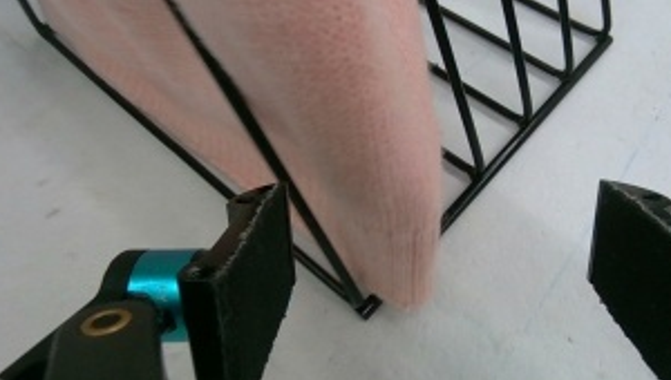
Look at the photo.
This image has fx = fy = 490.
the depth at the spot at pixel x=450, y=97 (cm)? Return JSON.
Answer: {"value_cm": 18.9}
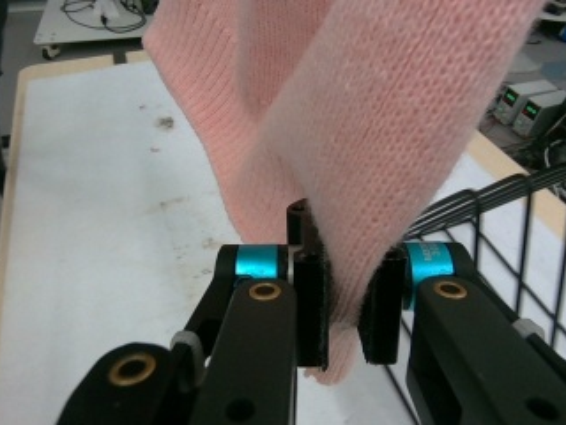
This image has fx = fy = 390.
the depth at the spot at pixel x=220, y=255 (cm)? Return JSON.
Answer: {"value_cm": 9.2}
